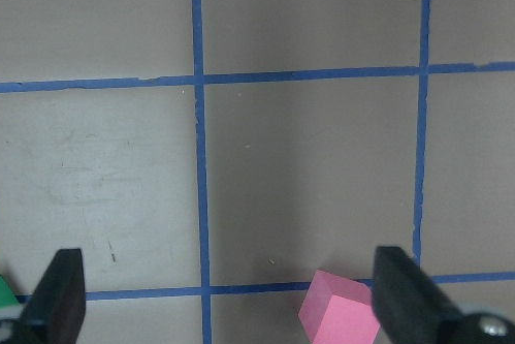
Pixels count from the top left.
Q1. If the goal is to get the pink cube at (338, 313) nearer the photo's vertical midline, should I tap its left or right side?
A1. right

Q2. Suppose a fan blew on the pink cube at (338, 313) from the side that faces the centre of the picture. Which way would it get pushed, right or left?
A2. right

